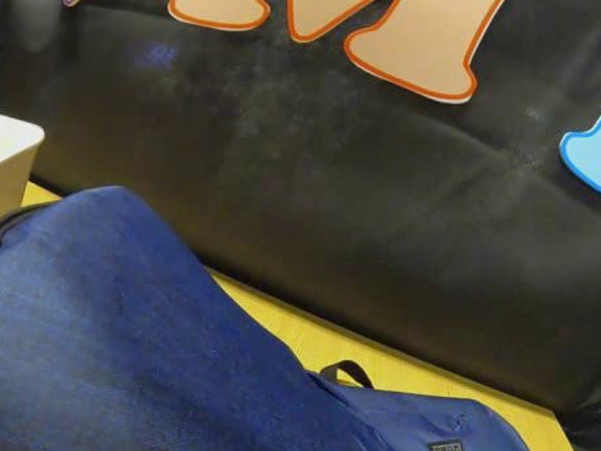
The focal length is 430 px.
(1) Which is the far one, the spot at column 425, row 106 or the spot at column 243, row 277?
Solution: spot at column 243, row 277
(2) What's the camera depth reading for the spot at column 223, row 141, in centimeters? Just the number.
Solution: 49.9
(3) What distance separates the spot at column 413, row 1 from the camera, in centimeters? Just the number.
Solution: 40.5
(4) I need the actual distance from the spot at column 247, row 15 to the spot at column 467, row 265, not the on-screen one. (Unit: centimeters) Just the number.
Solution: 43.2
(5) If I'm looking through this camera, how far away is the spot at column 467, row 265, in centimeters? Just the number.
Solution: 47.0
